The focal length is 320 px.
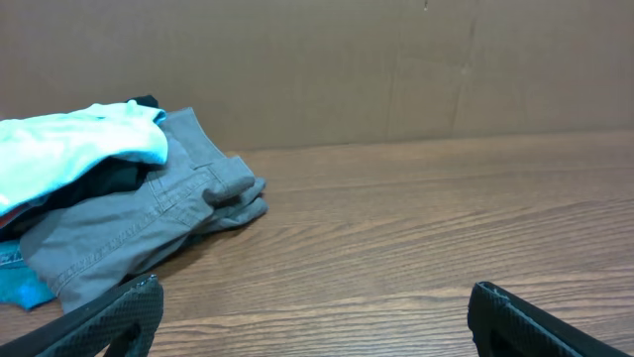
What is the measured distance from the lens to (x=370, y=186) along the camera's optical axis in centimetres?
49.8

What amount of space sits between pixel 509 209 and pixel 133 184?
0.47 m

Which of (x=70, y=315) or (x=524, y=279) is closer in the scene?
(x=70, y=315)

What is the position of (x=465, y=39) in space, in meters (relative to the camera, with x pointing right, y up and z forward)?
(0.269, 0.256, 0.584)

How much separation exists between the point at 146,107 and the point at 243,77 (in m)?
0.20

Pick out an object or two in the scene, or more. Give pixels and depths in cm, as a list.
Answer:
- brown board (397, 68): 58.9 cm

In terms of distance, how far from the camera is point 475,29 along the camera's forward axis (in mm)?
578

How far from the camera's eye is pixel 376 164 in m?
0.56

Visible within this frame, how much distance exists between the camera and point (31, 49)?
0.48 metres

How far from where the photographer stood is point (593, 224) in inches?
16.21

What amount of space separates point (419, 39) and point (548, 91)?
32.4 centimetres

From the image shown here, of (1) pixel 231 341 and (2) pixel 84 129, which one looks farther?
(2) pixel 84 129

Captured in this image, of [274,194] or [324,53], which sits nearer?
[274,194]

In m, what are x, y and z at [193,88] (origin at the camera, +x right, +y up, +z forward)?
(-0.213, 0.154, 0.549)

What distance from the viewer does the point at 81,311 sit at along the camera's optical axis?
6.8 cm

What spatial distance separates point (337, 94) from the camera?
59.4 cm

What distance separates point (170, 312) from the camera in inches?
11.55

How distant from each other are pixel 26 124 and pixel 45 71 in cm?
22.3
